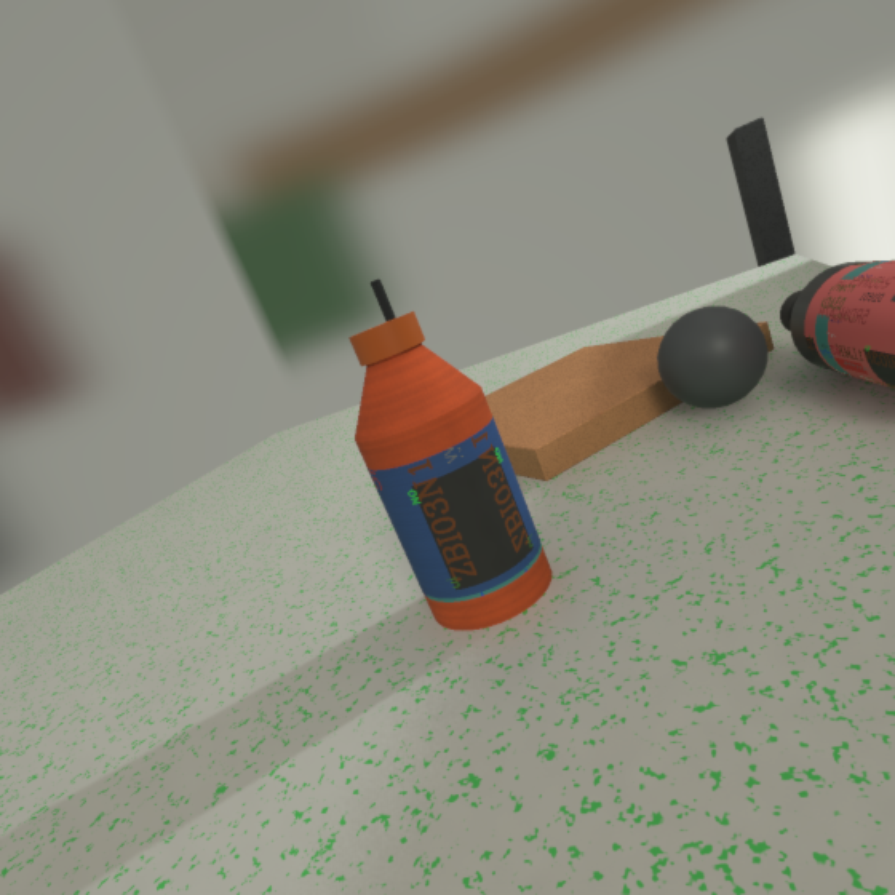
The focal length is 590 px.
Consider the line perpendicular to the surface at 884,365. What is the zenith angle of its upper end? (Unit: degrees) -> Roughly 80 deg
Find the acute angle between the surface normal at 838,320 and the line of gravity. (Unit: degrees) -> Roughly 66 deg
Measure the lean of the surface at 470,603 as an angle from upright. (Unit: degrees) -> Roughly 1 deg
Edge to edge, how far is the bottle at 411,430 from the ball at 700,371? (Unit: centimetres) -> Roughly 16.1 centimeters
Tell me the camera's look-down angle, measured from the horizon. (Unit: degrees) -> Roughly 14 deg
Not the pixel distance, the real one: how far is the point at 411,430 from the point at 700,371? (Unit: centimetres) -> Roughly 22.0 centimeters
